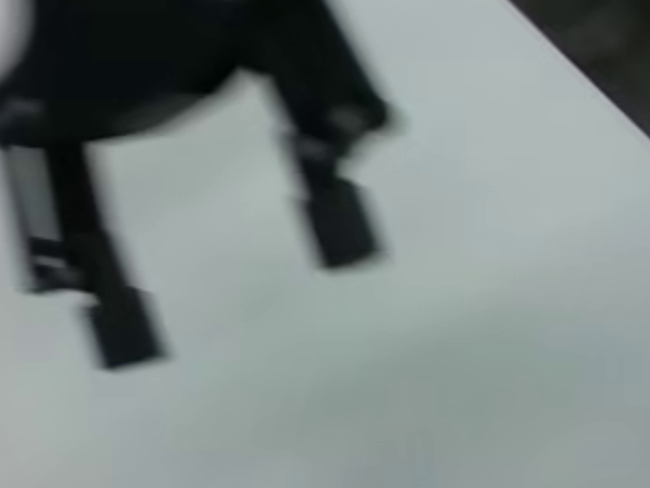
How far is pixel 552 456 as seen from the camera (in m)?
0.434

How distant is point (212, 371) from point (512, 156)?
0.132m

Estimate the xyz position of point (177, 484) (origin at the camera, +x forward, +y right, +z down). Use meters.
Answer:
(0.457, -0.048, 0.078)

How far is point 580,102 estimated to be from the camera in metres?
0.525

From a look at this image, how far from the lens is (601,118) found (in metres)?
0.517

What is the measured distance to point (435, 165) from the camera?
519mm

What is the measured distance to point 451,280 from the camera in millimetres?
484

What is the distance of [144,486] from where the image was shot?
1.507 ft

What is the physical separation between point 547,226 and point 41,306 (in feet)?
0.602

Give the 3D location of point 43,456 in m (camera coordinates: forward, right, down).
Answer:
(0.477, -0.095, 0.072)

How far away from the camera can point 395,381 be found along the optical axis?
463mm

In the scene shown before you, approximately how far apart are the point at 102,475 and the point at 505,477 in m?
0.132

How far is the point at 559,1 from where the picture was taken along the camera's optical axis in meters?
1.550

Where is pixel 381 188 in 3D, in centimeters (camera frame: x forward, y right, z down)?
(51.8, 2.0, -2.0)

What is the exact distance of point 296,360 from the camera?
1.566 ft

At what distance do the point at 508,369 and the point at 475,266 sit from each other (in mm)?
44
